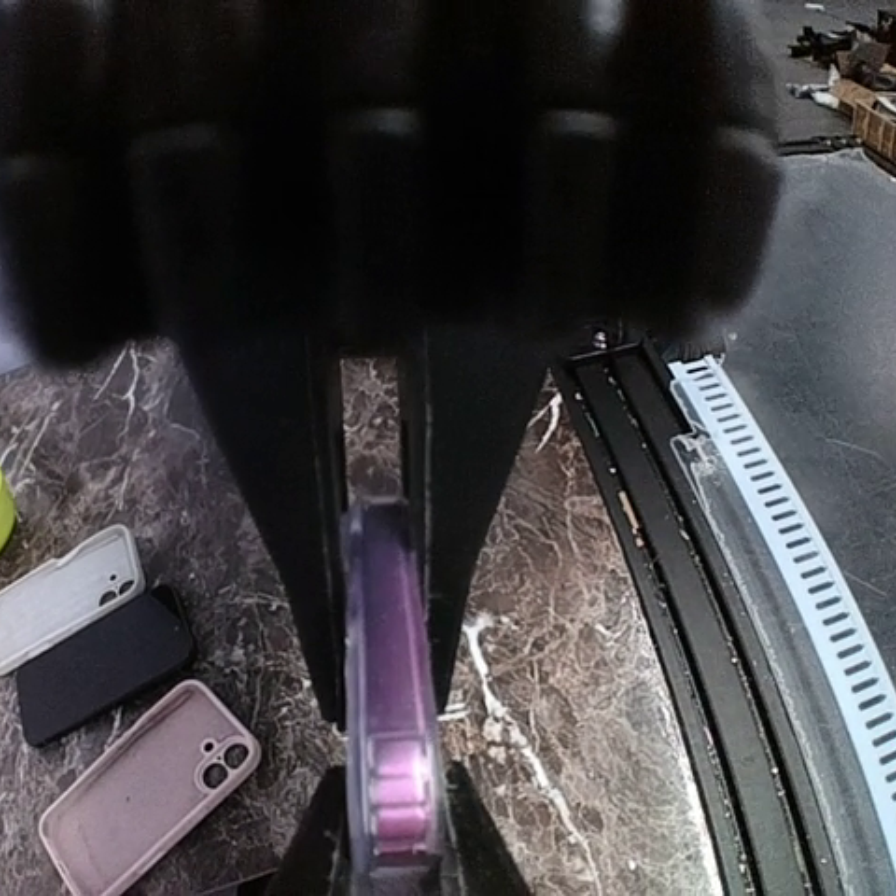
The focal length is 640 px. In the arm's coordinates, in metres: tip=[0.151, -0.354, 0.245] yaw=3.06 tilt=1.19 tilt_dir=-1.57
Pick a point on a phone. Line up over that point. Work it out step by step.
Phone: pixel (129, 652)
Where the gripper would land: (397, 789)
Offset right in the image ~ -0.230 m
Offset up in the image ~ 0.150 m
Image right, in the arm's axes = (cos(yaw), sin(yaw)) = (cos(3.06), sin(3.06)) = (-0.997, 0.082)
Image up, in the arm's axes = (-sin(yaw), cos(yaw)) = (-0.082, -0.997)
Move = offset right * image right + offset up * image up = -0.230 * (-0.997, 0.082) + 0.150 * (-0.082, -0.997) = (0.217, -0.168) m
Target = tip + move = (0.151, -0.354) + (0.217, -0.168) = (0.368, -0.522) m
Distance to move = sqrt(0.217**2 + (-0.168)**2) = 0.274 m
Lined up before the move (within 0.02 m)? 0.274 >= 0.02, so no
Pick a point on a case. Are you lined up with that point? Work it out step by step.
Case: pixel (88, 583)
Where the gripper would land: (397, 789)
Offset right in the image ~ -0.285 m
Offset up in the image ~ 0.210 m
Image right, in the arm's axes = (cos(yaw), sin(yaw)) = (cos(3.06), sin(3.06)) = (-0.997, 0.082)
Image up, in the arm's axes = (-sin(yaw), cos(yaw)) = (-0.082, -0.997)
Move = offset right * image right + offset up * image up = -0.285 * (-0.997, 0.082) + 0.210 * (-0.082, -0.997) = (0.267, -0.233) m
Target = tip + move = (0.151, -0.354) + (0.267, -0.233) = (0.418, -0.587) m
Distance to move = sqrt(0.267**2 + (-0.233)**2) = 0.354 m
Lined up (within 0.02 m)? 0.354 >= 0.02, so no
